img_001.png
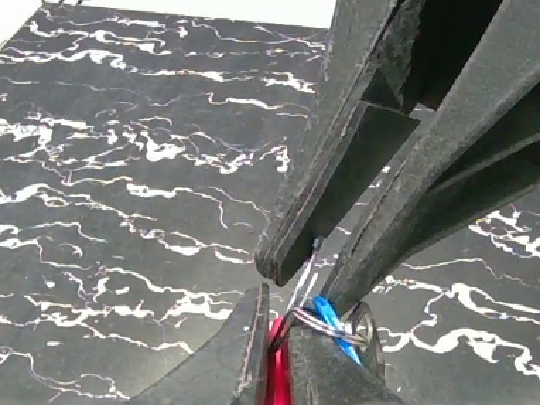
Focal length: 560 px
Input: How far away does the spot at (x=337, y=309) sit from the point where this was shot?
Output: The range from the camera to the spot at (x=337, y=309) is 0.126 m.
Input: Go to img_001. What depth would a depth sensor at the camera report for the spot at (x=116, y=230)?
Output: From the lens, the spot at (x=116, y=230) is about 0.519 m away.
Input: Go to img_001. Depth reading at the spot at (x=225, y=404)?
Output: The spot at (x=225, y=404) appears at a camera distance of 0.074 m.
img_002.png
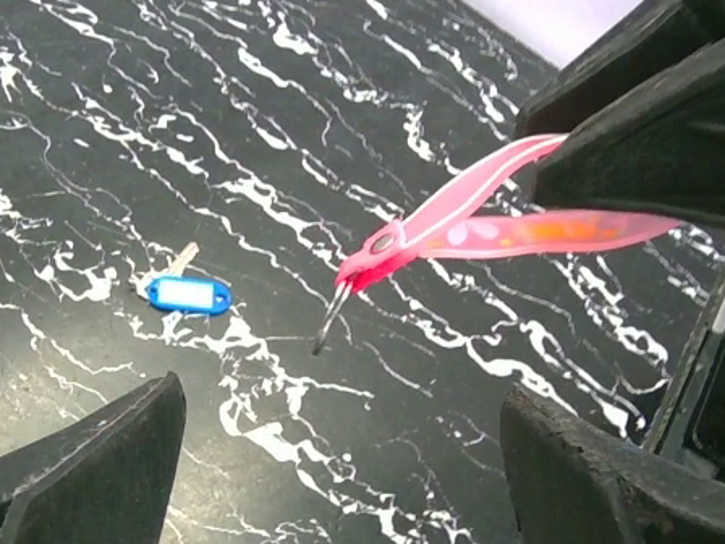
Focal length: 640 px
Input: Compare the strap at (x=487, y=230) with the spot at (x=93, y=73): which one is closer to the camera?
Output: Of the strap at (x=487, y=230) and the spot at (x=93, y=73), the one in front from the camera's view is the strap at (x=487, y=230).
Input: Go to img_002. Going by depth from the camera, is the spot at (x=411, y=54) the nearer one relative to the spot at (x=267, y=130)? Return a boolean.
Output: false
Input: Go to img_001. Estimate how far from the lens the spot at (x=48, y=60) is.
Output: The range from the camera to the spot at (x=48, y=60) is 0.705 m.
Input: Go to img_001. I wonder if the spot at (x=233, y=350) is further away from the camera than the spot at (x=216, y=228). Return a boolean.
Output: false
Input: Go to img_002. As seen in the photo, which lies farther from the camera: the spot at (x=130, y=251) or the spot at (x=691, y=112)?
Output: When the spot at (x=130, y=251) and the spot at (x=691, y=112) are compared by camera distance, the farther is the spot at (x=130, y=251).
